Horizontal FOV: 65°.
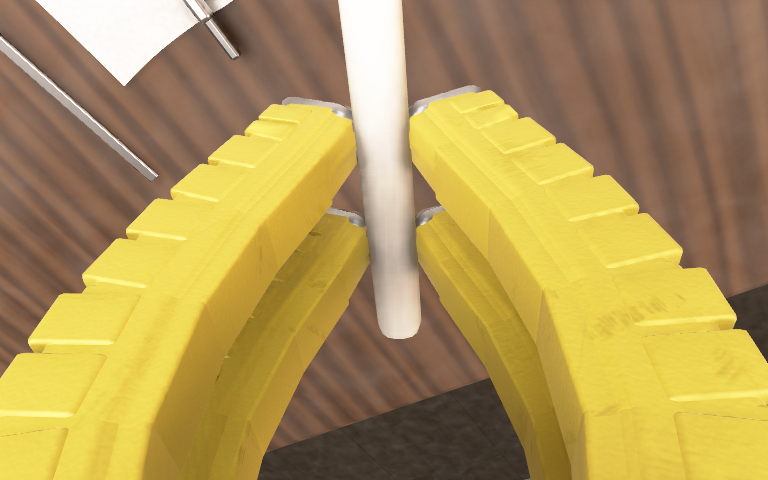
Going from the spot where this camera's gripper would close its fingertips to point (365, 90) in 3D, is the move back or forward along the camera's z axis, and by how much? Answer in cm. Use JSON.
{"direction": "back", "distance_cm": 2.5}

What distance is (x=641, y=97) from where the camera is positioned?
338mm

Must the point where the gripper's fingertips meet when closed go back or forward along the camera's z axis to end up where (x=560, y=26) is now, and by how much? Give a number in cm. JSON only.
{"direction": "forward", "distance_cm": 16.7}

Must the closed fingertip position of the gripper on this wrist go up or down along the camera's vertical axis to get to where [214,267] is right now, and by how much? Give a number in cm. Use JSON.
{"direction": "down", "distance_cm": 1.8}

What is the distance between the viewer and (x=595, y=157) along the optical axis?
362 millimetres

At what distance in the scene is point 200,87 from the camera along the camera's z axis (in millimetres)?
339

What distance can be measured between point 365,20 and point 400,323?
0.08m

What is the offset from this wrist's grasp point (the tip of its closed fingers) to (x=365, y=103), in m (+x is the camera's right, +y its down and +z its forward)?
(-0.005, -0.014, -0.024)

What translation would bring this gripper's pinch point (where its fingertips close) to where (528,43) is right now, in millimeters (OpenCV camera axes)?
(76, -91, 173)

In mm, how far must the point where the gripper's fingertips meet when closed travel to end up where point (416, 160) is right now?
16

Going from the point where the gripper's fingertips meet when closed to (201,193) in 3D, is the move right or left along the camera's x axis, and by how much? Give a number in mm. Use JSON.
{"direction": "left", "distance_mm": 34}

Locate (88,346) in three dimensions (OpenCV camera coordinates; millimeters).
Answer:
(-40, 15, 82)

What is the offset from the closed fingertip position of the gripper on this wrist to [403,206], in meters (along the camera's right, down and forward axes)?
(0.003, 0.006, -0.008)

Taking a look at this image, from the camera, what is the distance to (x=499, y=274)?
0.10 meters

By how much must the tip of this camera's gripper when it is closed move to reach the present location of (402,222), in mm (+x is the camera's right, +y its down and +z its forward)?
(3, 9, -5)

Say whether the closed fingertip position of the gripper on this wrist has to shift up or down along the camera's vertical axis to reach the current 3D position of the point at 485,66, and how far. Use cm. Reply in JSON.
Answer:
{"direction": "up", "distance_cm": 8.1}

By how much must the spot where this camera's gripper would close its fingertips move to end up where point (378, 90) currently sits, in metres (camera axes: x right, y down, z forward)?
(-0.002, -0.016, -0.026)

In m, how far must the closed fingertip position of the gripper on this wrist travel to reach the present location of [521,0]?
0.20
